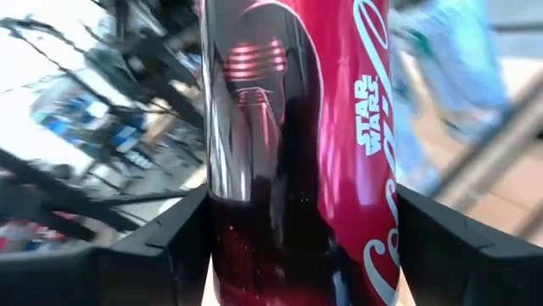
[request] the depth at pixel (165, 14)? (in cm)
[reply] Roughly 38.5 cm.
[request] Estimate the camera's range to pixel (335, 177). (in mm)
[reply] Around 76 mm.
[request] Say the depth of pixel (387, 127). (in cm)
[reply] That's 8.2 cm.
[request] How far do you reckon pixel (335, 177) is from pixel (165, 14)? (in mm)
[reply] About 405 mm.
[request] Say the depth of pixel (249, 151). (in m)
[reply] It's 0.078 m away.
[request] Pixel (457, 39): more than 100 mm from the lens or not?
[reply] yes
